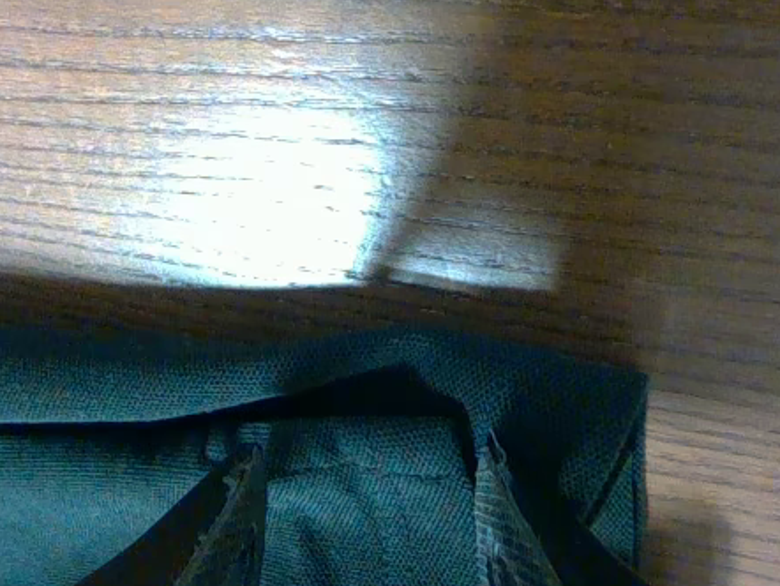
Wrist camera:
What distance is the black fabric garment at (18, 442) from the camera at? Its depth is about 12.0 cm.
What lateral correction lines the TCP up with the black fabric garment? My estimate is 7.5 cm to the left.
